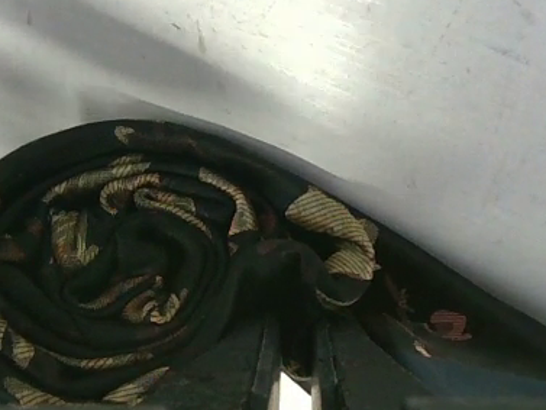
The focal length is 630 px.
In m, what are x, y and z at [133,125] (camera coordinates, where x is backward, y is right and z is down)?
(-0.134, -0.029, -0.017)

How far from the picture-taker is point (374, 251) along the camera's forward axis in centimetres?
13.1

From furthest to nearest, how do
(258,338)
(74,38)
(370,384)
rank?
1. (74,38)
2. (258,338)
3. (370,384)

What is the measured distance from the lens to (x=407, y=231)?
130mm

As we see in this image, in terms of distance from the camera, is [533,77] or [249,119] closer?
[533,77]

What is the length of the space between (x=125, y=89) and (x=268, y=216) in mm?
39

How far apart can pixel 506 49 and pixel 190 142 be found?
6.7 centimetres

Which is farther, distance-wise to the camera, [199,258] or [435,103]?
[199,258]

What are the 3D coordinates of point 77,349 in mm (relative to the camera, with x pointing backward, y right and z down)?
(-140, -43, 32)

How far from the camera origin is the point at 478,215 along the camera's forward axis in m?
0.117

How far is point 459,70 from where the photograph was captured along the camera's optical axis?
0.309ft

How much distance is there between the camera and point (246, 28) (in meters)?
0.105

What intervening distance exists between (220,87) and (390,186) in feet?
0.123

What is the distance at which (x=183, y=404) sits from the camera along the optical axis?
0.251ft

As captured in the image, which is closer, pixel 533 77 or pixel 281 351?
pixel 533 77

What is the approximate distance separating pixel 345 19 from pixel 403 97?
0.054ft

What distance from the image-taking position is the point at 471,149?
0.346ft

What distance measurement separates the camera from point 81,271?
0.143m

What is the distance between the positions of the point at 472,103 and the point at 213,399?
5.9 cm

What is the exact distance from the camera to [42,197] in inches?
5.57

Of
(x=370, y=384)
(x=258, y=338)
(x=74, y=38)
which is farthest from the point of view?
(x=74, y=38)

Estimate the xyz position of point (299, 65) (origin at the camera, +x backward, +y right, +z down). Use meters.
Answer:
(-0.107, 0.005, -0.024)

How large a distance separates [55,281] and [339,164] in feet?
0.229
